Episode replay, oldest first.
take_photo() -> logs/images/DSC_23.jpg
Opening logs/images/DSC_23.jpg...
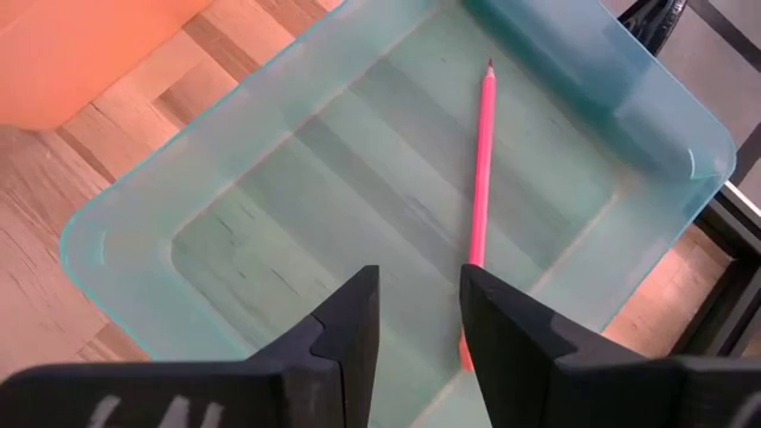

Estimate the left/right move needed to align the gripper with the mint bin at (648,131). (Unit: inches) Approximately 5.6 in to the right.
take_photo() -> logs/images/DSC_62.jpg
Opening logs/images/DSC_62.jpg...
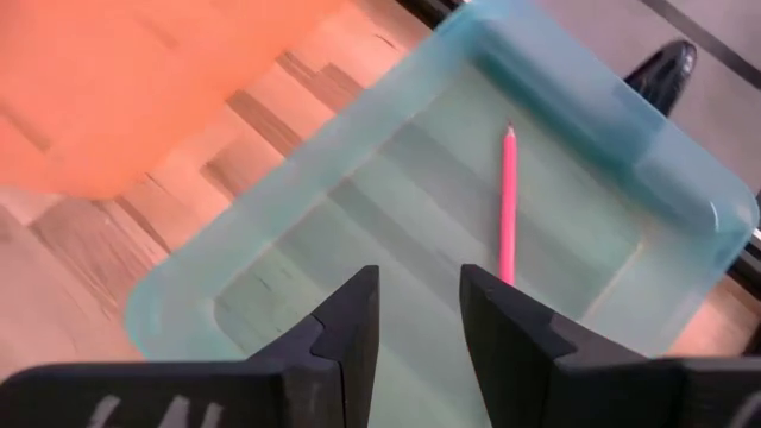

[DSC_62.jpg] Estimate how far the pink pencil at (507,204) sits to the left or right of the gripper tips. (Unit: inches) Best guess: 2.6 in to the right.
